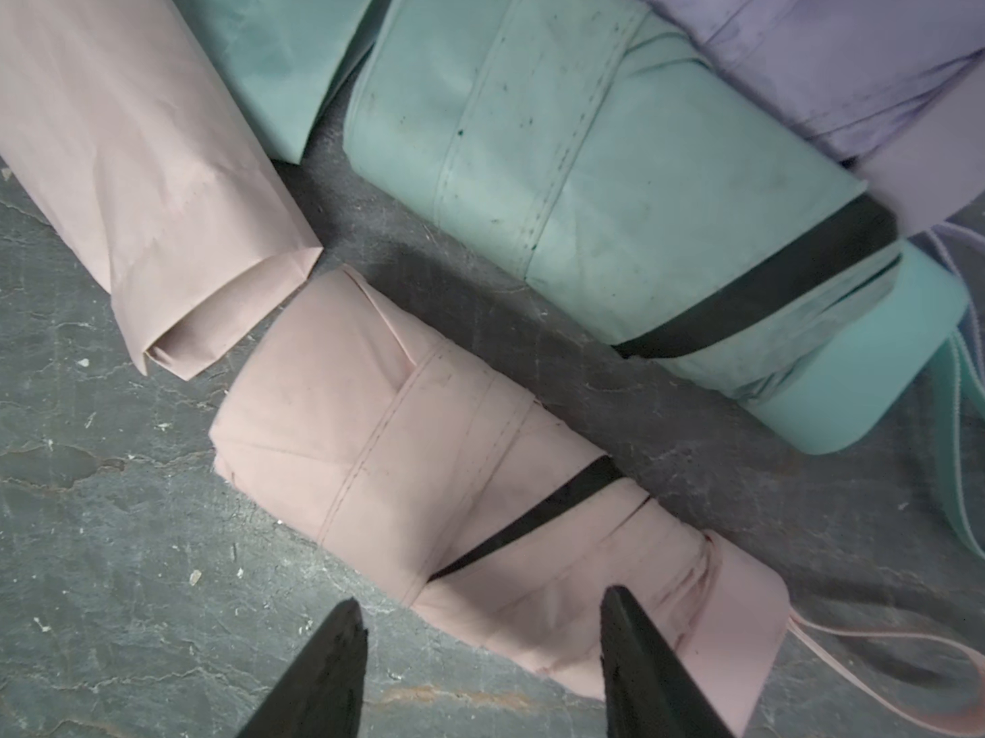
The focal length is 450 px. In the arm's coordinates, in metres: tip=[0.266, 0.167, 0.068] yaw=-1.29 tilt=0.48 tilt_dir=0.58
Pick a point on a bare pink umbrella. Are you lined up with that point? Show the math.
Bare pink umbrella: pixel (402, 453)
Going straight down, the gripper lands at: (492, 585)
Offset right in the image: about -0.023 m
Offset up in the image: about 0.033 m
Image right, in the arm's axes = (cos(yaw), sin(yaw)) = (cos(-1.29), sin(-1.29)) = (0.277, -0.961)
Image up, in the arm's axes = (-sin(yaw), cos(yaw)) = (0.961, 0.277)
Move = offset right * image right + offset up * image up = -0.023 * (0.277, -0.961) + 0.033 * (0.961, 0.277) = (0.025, 0.031) m
Goal = tip + move = (0.266, 0.167) + (0.025, 0.031) = (0.291, 0.198) m
Length of the move = sqrt(0.025^2 + 0.031^2) = 0.040 m
Lined up (within 0.02 m)? 0.040 >= 0.02, so no
